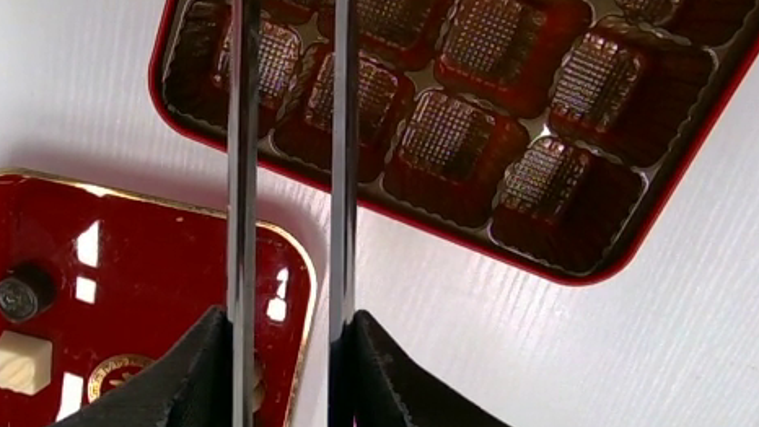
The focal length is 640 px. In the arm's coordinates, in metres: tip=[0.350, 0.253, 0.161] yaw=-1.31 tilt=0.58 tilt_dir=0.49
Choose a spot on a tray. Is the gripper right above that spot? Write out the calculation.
Tray: pixel (567, 10)
Going straight down, the gripper lands at: (342, 191)
Gap right in the image ≈ 0.084 m
Gap up in the image ≈ 0.076 m
Image right, in the arm's axes = (cos(yaw), sin(yaw)) = (cos(-1.31), sin(-1.31)) = (0.258, -0.966)
Image up, in the arm's axes = (-sin(yaw), cos(yaw)) = (0.966, 0.258)
Move = gap right * image right + gap up * image up = 0.084 * (0.258, -0.966) + 0.076 * (0.966, 0.258) = (0.095, -0.062) m
Target = tip + move = (0.350, 0.253) + (0.095, -0.062) = (0.445, 0.191) m
Length of the move = sqrt(0.095^2 + (-0.062)^2) = 0.113 m
Lined up (within 0.02 m)? 0.113 >= 0.02, so no
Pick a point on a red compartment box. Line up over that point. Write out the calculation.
Red compartment box: pixel (513, 30)
Going straight down, the gripper lands at: (342, 191)
Gap right in the image ≈ 0.066 m
Gap up in the image ≈ 0.068 m
Image right, in the arm's axes = (cos(yaw), sin(yaw)) = (cos(-1.31), sin(-1.31)) = (0.258, -0.966)
Image up, in the arm's axes = (-sin(yaw), cos(yaw)) = (0.966, 0.258)
Move = gap right * image right + gap up * image up = 0.066 * (0.258, -0.966) + 0.068 * (0.966, 0.258) = (0.083, -0.046) m
Target = tip + move = (0.350, 0.253) + (0.083, -0.046) = (0.433, 0.207) m
Length of the move = sqrt(0.083^2 + (-0.046)^2) = 0.095 m
Lined up to begin with (within 0.02 m)? 0.095 >= 0.02, so no
